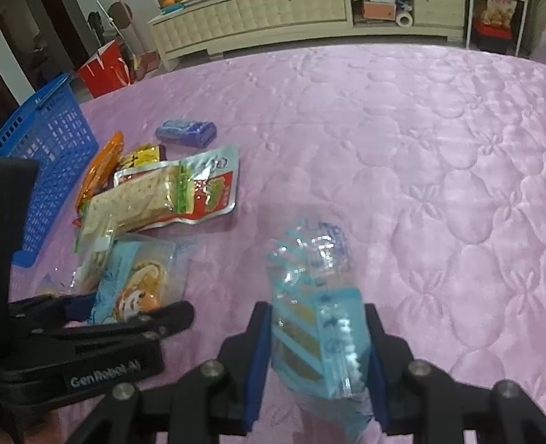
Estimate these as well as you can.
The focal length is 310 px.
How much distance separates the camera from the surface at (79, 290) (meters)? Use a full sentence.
In camera coordinates, the surface at (79, 290) has a depth of 0.217 meters.
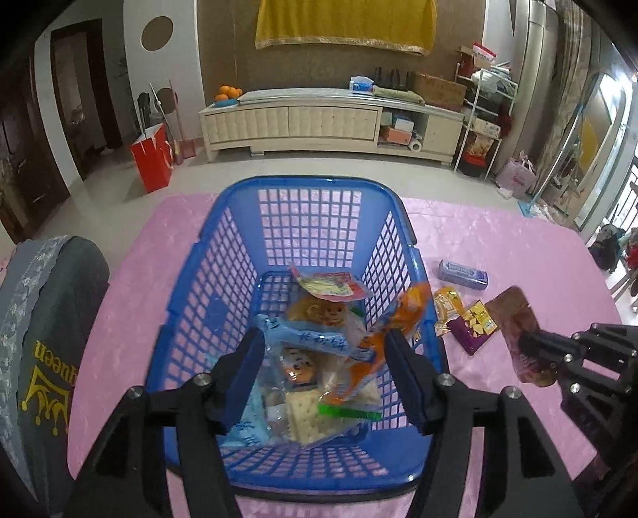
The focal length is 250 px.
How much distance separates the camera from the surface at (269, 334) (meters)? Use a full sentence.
In camera coordinates, the surface at (269, 334) has a depth of 0.191 meters.
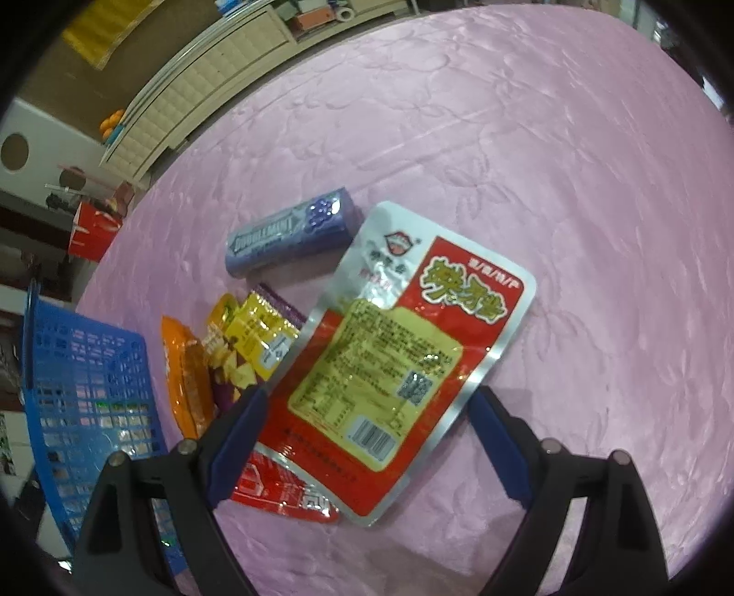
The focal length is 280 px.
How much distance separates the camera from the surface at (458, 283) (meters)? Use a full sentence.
In camera coordinates, the surface at (458, 283) has a depth of 0.120 meters.
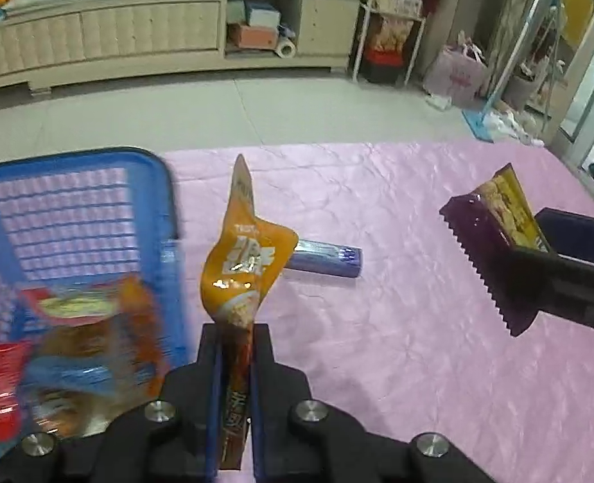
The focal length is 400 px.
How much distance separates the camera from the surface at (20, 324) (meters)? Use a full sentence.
In camera coordinates, the surface at (20, 324) has a depth of 0.275 meters.
